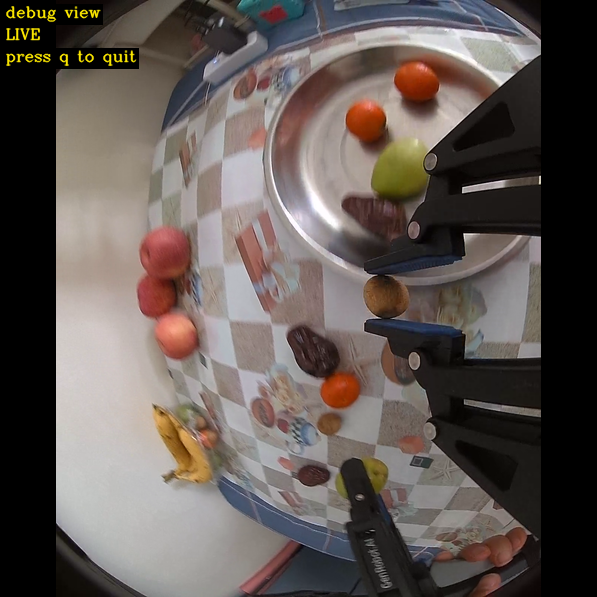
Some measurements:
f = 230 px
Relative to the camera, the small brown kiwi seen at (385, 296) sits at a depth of 4.5 inches.
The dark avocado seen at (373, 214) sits 5.9 inches from the camera.
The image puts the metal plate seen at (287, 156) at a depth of 7.1 inches.
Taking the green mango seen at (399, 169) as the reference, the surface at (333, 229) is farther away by 2.2 inches.
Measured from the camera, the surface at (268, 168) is 7.0 inches away.
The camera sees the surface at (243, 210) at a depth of 9.1 inches.
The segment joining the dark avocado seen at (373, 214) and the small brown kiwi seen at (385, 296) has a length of 2.7 inches.
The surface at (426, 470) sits 7.4 inches from the camera.
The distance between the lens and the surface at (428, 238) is 2.8 inches.
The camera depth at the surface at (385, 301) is 4.5 inches.
